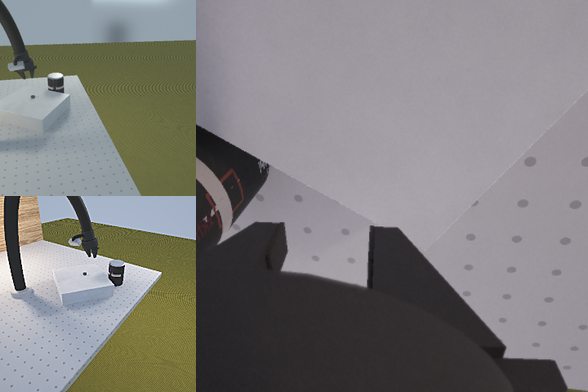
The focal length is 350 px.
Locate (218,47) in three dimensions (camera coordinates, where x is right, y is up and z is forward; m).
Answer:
(-0.068, 0.058, 0.134)

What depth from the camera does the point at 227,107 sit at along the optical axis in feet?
0.490

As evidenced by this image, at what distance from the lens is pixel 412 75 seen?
5.16 inches

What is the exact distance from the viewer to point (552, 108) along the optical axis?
0.131 m

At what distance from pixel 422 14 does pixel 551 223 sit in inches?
6.54

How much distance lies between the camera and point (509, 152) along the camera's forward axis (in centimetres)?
14.4

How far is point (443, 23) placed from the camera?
0.119 metres

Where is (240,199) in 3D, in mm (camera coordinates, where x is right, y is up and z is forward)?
(-87, -2, 197)

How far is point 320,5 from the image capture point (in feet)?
0.397

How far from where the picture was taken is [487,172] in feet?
0.495

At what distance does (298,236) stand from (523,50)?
8.22 inches

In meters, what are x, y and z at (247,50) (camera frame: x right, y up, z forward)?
(-0.056, 0.057, 0.134)

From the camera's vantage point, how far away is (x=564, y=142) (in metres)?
0.198

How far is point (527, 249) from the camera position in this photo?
0.246 m
